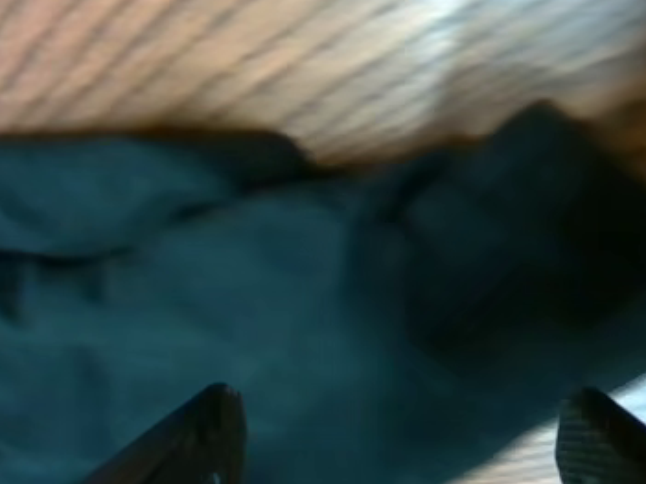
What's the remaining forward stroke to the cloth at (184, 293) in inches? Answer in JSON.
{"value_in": 2.8}

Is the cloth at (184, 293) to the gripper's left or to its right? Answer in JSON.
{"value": "left"}

